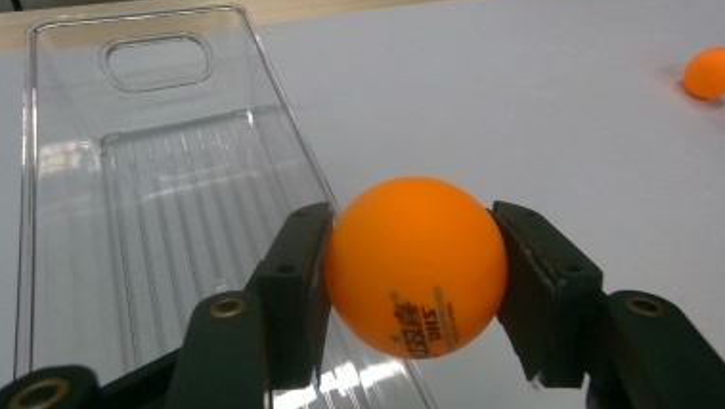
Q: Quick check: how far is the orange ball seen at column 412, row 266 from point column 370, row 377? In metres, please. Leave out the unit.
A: 0.135
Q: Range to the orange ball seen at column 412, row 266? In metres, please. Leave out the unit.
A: 0.070
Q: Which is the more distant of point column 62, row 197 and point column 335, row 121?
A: point column 335, row 121
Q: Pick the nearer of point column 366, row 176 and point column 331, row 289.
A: point column 331, row 289
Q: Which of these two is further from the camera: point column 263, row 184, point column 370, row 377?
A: point column 263, row 184
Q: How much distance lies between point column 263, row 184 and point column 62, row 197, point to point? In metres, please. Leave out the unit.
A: 0.107
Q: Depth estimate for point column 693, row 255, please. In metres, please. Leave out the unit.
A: 0.248
